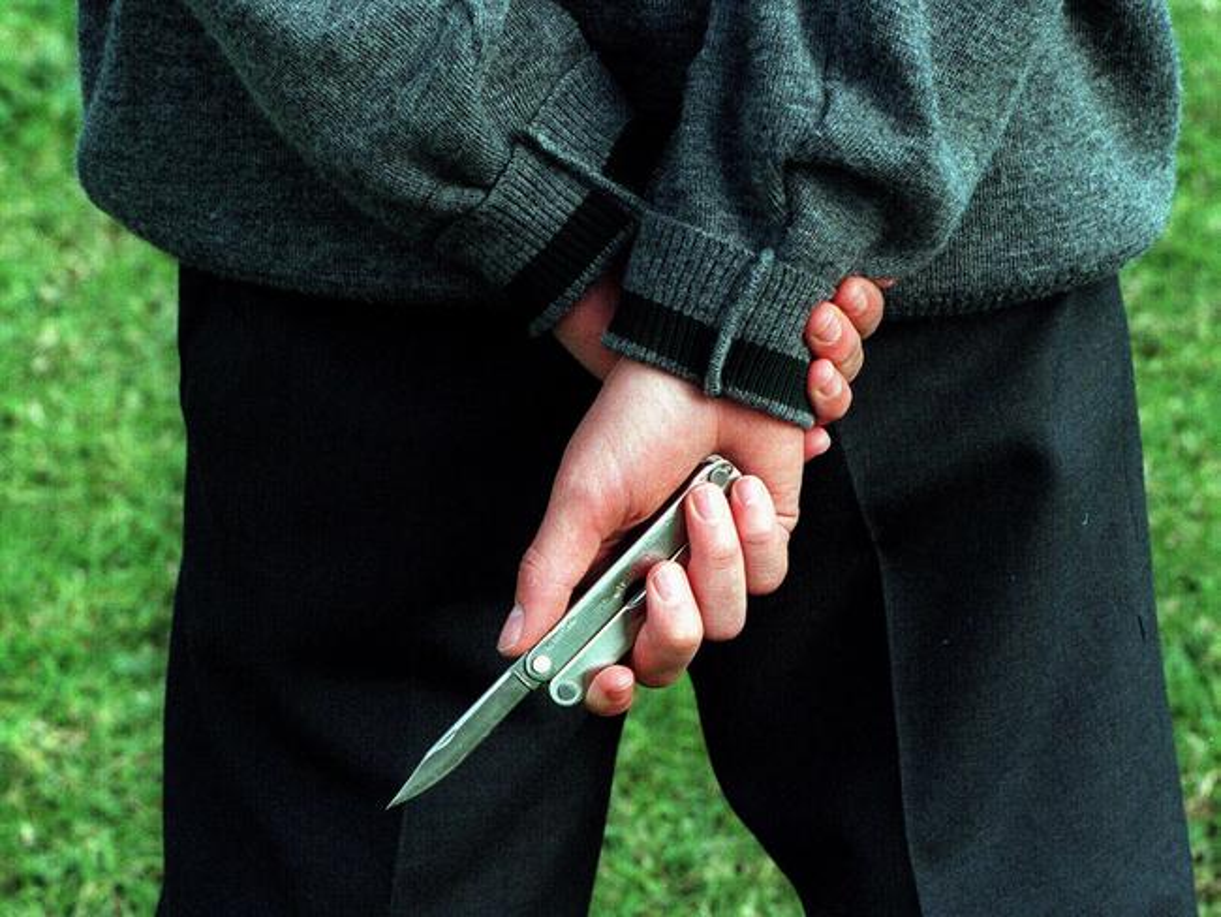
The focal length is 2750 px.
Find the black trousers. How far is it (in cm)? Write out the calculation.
Pixel: (814, 713)
Opposite edges: (175, 607), (1152, 652)
Span in the image = √((1152 − 175)² + (652 − 607)²) = 978 px
True span ≈ 42.6 cm
Depth = focal length × true span ÷ span in the image = 2750 × 42.6 ÷ 978 = 119.8 cm
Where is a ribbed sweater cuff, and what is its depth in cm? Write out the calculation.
Pixel: (556, 200)
Opposite edges: (510, 299), (613, 81)
Span in the image = √((613 − 510)² + (299 − 81)²) = 241 px
True span ≈ 9.6 cm
Depth = focal length × true span ÷ span in the image = 2750 × 9.6 ÷ 241 = 109.5 cm
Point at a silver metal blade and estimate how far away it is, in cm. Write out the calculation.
Pixel: (466, 731)
Opposite edges: (393, 807), (525, 669)
Span in the image = √((525 − 393)² + (807 − 669)²) = 191 px
True span ≈ 7.7 cm
Depth = focal length × true span ÷ span in the image = 2750 × 7.7 ÷ 191 = 110.9 cm
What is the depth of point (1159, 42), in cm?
113.2
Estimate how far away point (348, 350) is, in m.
1.175
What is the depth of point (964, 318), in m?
1.136
